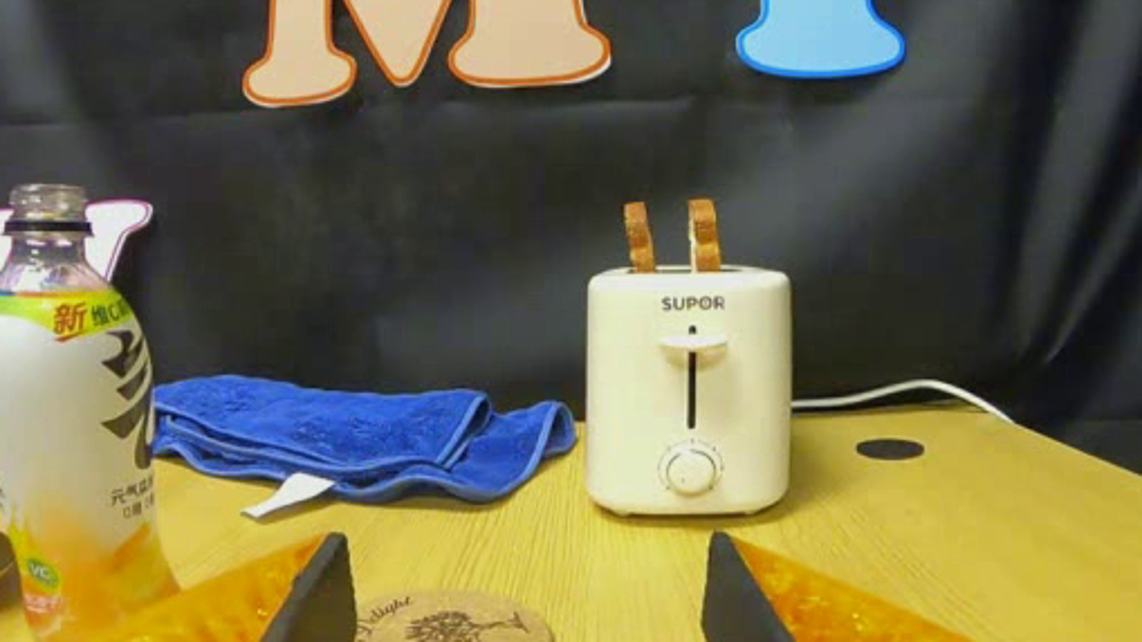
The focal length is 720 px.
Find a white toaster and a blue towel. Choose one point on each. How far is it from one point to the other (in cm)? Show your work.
White toaster: pixel (689, 328), depth ≈ 41.5 cm
Blue towel: pixel (241, 425), depth ≈ 51.5 cm
Gap across the image ≈ 34.3 cm
Depth gap = 51.5 − 41.5 = 10.0 cm
Straight-line distance = √(gap across the image² + depth gap²) = √(34.3² + 10.0²) = 35.7 cm
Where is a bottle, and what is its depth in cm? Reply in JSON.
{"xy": [52, 346], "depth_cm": 17.9}
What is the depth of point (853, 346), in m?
0.65
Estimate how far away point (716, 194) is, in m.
0.66
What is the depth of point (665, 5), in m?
0.65
